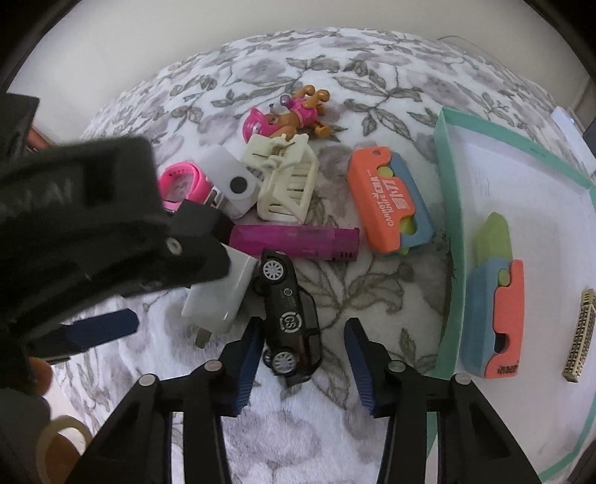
1. Tell me the distance from the viewpoint to the orange carrot toy at (387, 201). [centimeters]
11.6
2. How far is the teal box at (451, 223) from where the picture was taken (centimeters)?
11.2
3. depth of the white plug charger at (220, 294)
[centimeters]
10.1
4. is the camera less than 27 cm away from the cream toy crib at (287, 182)
yes
5. Estimate the true distance between the magenta bar at (298, 242) and the black toy car at (291, 317). [centimeters]
4.6
